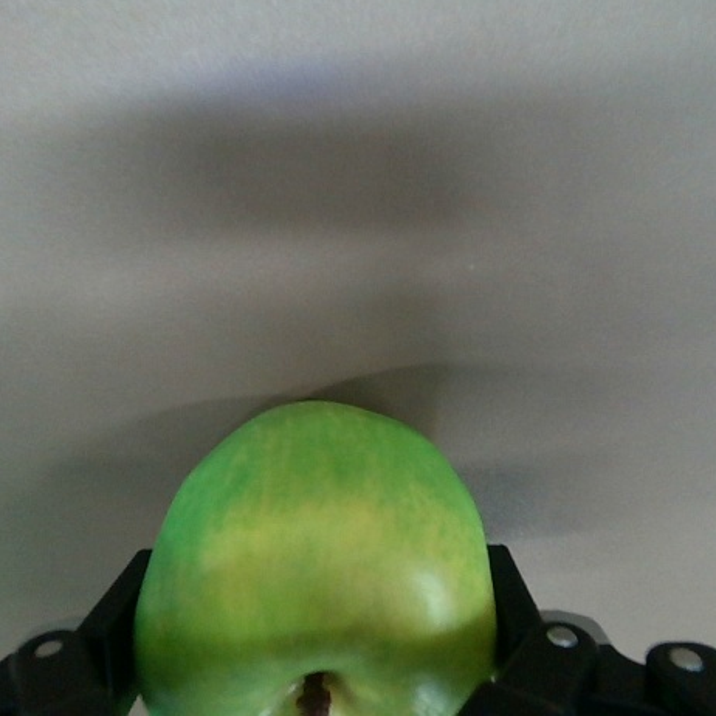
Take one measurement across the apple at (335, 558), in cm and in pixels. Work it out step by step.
Real span ≈ 6.8 cm
Endpoints: (151, 558), (487, 558)
Apparent span = 487 − 151 = 336 px
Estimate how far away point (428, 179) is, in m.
0.130
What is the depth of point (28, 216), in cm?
13.2
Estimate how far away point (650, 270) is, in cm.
14.1
